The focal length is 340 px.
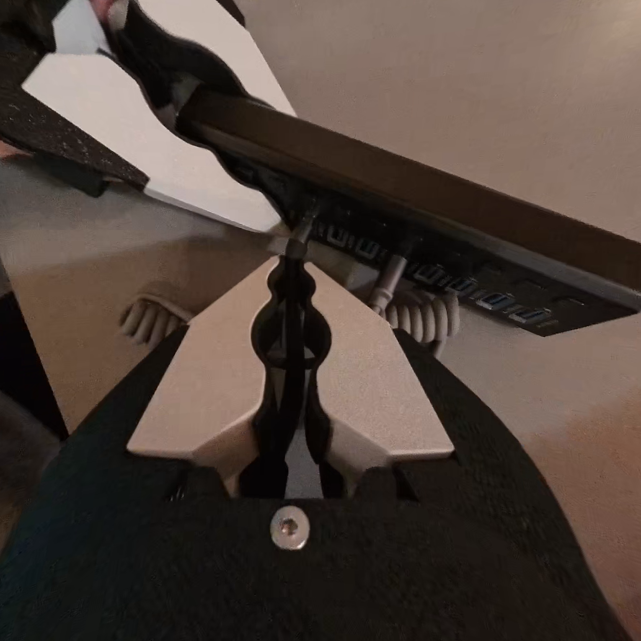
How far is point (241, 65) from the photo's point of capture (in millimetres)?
120

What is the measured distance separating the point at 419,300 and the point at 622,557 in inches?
4.68

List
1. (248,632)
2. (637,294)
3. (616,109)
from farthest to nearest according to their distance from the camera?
(616,109) > (637,294) > (248,632)

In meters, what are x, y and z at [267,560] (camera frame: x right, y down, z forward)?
(-0.008, 0.033, 0.049)

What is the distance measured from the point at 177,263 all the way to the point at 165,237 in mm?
16

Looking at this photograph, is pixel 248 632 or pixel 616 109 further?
pixel 616 109

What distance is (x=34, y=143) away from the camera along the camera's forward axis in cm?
8.9

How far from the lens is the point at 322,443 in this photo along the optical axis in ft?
0.251

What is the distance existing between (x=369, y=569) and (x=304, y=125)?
0.125 m

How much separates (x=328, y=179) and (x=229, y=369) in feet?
0.236

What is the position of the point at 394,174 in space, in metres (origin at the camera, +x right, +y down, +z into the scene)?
(0.024, -0.050, 0.112)

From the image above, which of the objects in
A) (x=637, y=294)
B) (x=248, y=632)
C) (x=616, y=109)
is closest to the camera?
(x=248, y=632)

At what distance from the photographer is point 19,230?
15.3cm

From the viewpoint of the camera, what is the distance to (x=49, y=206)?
157 mm

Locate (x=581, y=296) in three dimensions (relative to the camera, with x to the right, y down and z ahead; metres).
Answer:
(0.083, -0.008, 0.115)

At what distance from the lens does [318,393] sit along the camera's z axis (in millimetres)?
78

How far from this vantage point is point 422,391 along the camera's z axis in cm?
8.0

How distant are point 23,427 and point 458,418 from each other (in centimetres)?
31.0

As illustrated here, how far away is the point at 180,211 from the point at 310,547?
15.6cm

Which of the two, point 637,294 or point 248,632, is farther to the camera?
point 637,294

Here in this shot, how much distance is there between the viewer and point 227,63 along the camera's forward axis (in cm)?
11.7

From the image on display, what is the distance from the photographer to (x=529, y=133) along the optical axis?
18.1 cm
